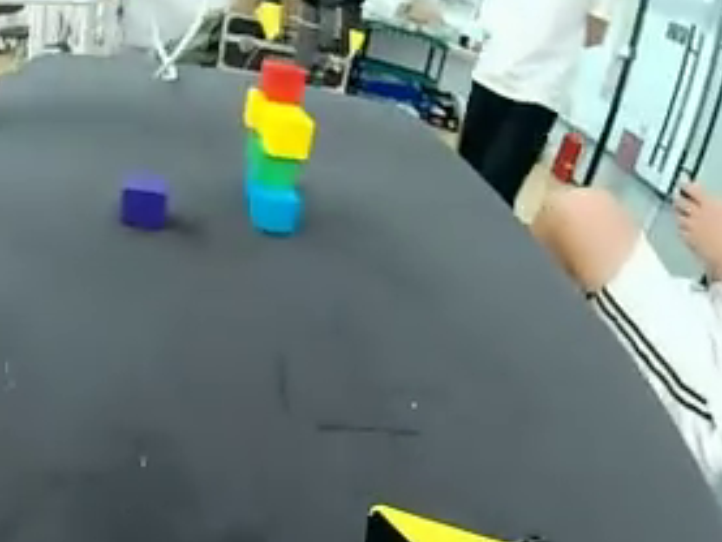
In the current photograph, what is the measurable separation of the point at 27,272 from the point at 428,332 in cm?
26.5

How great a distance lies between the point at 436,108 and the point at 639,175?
186.7 centimetres

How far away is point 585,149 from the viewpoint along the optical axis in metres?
4.727

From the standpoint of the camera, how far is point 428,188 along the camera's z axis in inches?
25.21

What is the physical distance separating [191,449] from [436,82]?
15.576 feet

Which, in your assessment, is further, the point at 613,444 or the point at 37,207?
the point at 37,207

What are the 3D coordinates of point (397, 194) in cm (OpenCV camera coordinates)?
(4.1, -8.1, 58.9)

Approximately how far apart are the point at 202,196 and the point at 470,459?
11.83 inches

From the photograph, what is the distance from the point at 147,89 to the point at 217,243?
422 mm

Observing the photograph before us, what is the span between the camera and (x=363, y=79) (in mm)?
4302

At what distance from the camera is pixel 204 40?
4.009 metres

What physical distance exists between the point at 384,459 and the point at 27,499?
6.56 inches

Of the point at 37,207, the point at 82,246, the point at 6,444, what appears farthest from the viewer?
the point at 37,207

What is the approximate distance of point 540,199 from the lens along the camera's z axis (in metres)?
3.823

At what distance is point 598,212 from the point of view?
33.22 inches

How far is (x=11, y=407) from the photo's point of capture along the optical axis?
206mm

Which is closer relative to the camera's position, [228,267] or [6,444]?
[6,444]

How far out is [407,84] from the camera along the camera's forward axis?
174.17 inches

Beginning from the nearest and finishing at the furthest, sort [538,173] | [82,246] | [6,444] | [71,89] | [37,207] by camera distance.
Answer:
[6,444]
[82,246]
[37,207]
[71,89]
[538,173]

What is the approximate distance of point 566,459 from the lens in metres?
0.309

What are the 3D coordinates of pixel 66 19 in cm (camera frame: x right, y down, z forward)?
(-206.9, -200.1, 345.6)

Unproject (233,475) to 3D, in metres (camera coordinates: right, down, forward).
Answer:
(-0.052, 0.089, 0.222)

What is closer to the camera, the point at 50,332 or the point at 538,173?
the point at 50,332
